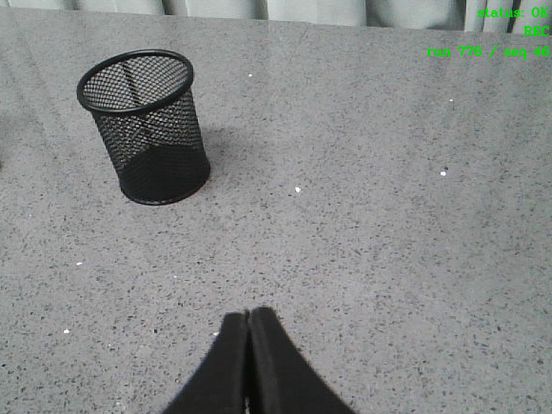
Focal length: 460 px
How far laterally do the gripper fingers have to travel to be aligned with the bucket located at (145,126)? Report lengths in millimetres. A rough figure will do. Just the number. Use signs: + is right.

-73

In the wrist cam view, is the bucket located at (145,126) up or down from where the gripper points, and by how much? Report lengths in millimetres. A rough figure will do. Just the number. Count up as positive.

+15

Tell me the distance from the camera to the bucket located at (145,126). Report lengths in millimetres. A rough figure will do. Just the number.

335

